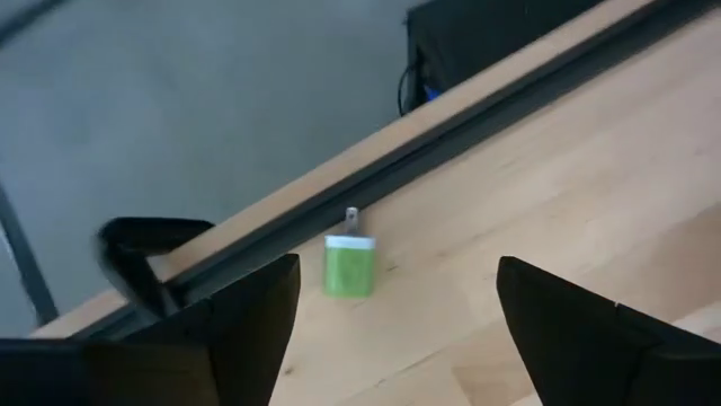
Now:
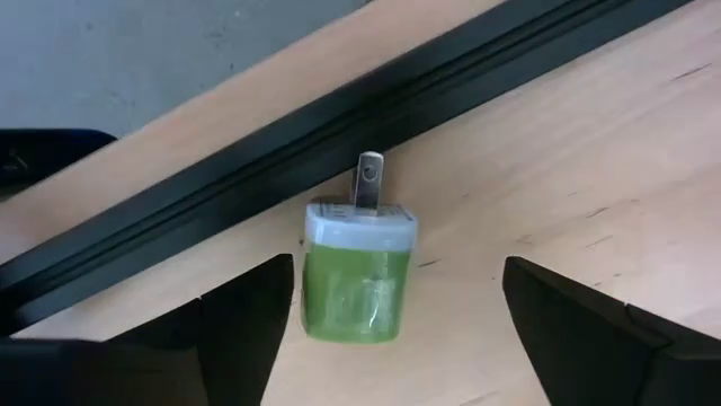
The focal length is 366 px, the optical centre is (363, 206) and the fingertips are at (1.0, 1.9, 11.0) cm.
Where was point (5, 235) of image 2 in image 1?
[167, 268]
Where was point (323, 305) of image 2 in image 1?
[334, 280]
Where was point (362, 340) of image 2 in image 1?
[351, 295]
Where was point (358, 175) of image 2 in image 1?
[346, 219]
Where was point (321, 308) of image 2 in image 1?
[333, 282]
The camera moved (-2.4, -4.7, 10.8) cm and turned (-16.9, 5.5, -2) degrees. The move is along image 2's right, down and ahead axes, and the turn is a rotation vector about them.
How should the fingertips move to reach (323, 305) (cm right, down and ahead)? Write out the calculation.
Match in image 1: (334, 280)
Lens distortion: small
Without the rotation = (334, 280) rotated by (16.9, -5.5, 2) degrees = (298, 169)
Disparity in y = 169 - 305 = -136 px
Pixels from centre = 169 - 206 = -37 px
Depth = (focal length * move down - pixels from centre * move ahead) / disparity = (366 * (-4.7) - (-37) * 10.8) / (-136) = (-1720.2 - (-399.6)) / (-136) = -1320.6 / (-136) = 9.7 cm
Right of the camera = (x - centre x) * depth / focal length = (323 - 363) * 9.7 / 366 = -1.1 cm
Down from the camera = (y - centre y) * depth / focal length = (305 - 206) * 9.7 / 366 = 2.6 cm
Offset = (right, down, depth) - fingertips = (-1.1, 2.6, 9.7) - (1.0, 1.9, 11.0) = (-2.1, 0.7, -1.3) cm
Between the fingers? maybe
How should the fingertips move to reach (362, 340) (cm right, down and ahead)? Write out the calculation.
Match in image 1: (351, 295)
Lens distortion: small
Without the rotation = (351, 295) rotated by (16.9, -5.5, 2) degrees = (315, 184)
Disparity in y = 184 - 340 = -156 px
Pixels from centre = 184 - 206 = -22 px
Depth = (focal length * move down - pixels from centre * move ahead) / disparity = (366 * (-4.7) - (-22) * 10.8) / (-156) = (-1720.2 - (-237.6)) / (-156) = -1482.6 / (-156) = 9.5 cm
Right of the camera = (x - centre x) * depth / focal length = (362 - 363) * 9.5 / 366 = 0.0 cm
Down from the camera = (y - centre y) * depth / focal length = (340 - 206) * 9.5 / 366 = 3.5 cm
Offset = (right, down, depth) - fingertips = (0.0, 3.5, 9.5) - (1.0, 1.9, 11.0) = (-1.0, 1.6, -1.5) cm
Between the fingers? yes
